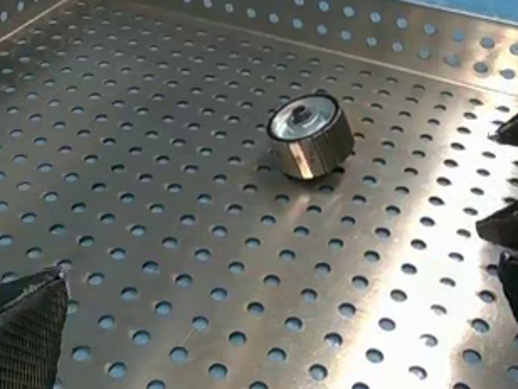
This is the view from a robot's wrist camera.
Does a 2 cm opening suffice to grasp the metal roller seen at (311, 137) across its width?
A) No
B) Yes
A) No

